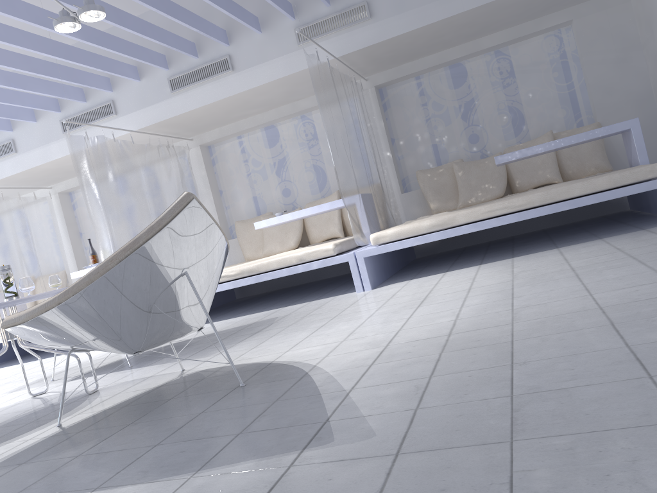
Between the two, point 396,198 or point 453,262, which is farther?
point 396,198

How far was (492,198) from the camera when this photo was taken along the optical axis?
5499 millimetres

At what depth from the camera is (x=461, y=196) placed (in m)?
5.63

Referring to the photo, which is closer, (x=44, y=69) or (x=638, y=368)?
(x=638, y=368)

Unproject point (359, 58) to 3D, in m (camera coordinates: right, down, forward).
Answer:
(0.29, -1.76, 5.34)

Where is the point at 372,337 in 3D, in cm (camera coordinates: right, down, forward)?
(19, 39, 241)

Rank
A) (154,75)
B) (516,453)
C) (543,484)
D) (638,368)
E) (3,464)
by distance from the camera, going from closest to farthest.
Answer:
1. (543,484)
2. (516,453)
3. (638,368)
4. (3,464)
5. (154,75)

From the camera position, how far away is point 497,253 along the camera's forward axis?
14.6 feet

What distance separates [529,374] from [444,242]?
15.1 feet

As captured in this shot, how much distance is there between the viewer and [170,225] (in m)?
2.07

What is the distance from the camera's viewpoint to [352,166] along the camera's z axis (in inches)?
185

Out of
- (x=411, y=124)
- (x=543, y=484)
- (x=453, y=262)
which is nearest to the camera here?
(x=543, y=484)

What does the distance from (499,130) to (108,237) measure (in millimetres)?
3977

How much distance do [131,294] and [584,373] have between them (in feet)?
4.93

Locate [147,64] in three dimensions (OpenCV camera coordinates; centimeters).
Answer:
(-183, -183, 574)

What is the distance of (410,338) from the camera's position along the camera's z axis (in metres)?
2.21

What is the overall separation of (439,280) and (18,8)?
3.45m

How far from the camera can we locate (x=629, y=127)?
4266 mm

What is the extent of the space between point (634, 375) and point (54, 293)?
2.41 meters

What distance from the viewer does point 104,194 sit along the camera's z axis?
5139mm

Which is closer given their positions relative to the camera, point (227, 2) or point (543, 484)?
point (543, 484)

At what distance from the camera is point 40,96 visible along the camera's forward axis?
5.88 meters

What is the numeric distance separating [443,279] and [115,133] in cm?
395
